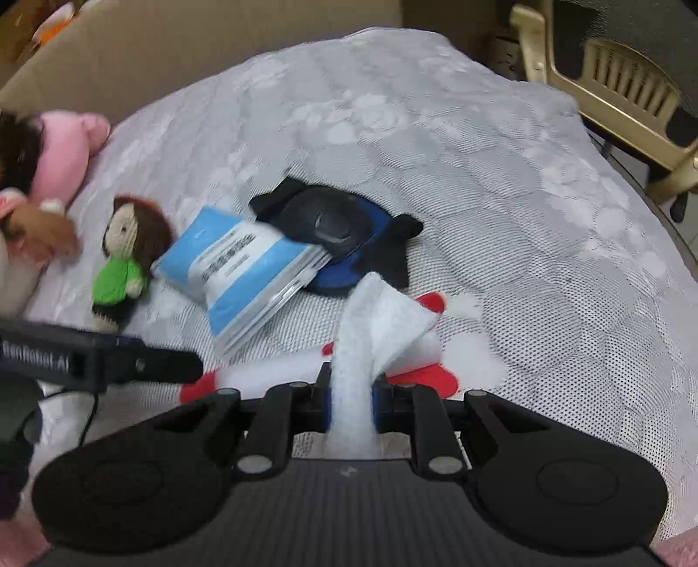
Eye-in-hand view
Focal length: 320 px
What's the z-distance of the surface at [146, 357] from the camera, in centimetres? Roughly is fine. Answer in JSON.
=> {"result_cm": 13}
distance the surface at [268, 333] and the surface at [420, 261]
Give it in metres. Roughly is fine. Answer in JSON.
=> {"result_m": 0.12}
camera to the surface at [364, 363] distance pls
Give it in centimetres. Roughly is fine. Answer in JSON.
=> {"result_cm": 12}
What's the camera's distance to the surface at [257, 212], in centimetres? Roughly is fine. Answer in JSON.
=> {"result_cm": 26}
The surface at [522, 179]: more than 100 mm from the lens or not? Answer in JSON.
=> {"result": true}
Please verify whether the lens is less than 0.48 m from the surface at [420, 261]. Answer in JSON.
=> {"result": true}
